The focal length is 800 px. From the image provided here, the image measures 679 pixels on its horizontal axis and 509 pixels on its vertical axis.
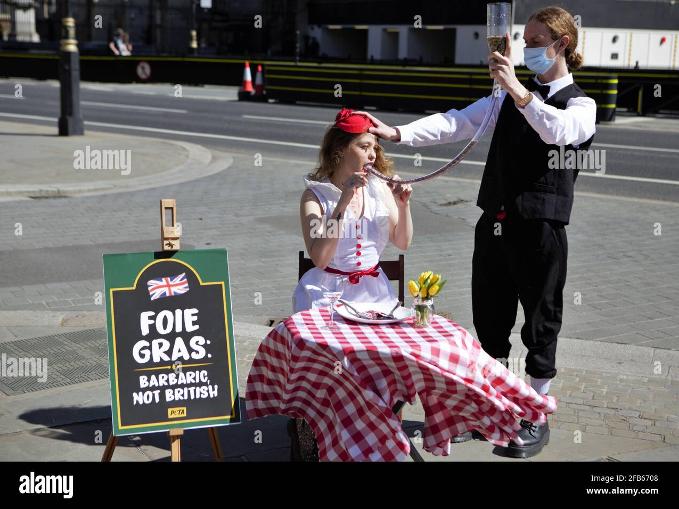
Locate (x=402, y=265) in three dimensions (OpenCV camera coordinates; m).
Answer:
(0.37, 0.07, 4.68)

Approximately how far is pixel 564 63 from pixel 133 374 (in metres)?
2.76

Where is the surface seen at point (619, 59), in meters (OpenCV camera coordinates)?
(16.03, -11.14, 46.02)

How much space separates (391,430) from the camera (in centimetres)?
355

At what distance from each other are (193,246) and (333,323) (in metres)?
5.28

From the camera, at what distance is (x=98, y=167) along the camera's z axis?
1386cm

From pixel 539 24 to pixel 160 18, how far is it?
6197cm

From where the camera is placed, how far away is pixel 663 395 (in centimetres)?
524

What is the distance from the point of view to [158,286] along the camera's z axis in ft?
12.9

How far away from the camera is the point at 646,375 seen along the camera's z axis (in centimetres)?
559

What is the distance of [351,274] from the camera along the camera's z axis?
14.4 ft

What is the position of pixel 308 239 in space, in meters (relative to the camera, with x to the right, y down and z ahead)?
(-0.16, -0.08, 4.28)

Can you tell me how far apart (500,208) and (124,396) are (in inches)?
87.3

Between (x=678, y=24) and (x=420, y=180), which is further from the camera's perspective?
(x=678, y=24)

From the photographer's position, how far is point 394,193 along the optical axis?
4.43 m

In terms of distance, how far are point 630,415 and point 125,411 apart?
9.93 feet

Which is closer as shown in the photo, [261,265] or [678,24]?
[261,265]

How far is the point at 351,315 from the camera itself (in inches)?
154

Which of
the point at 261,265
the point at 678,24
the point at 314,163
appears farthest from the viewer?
the point at 678,24

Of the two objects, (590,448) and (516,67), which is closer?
(590,448)

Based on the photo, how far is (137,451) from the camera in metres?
4.44

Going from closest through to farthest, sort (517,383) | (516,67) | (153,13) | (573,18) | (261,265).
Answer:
(517,383), (573,18), (261,265), (516,67), (153,13)

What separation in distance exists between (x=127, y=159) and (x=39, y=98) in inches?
599
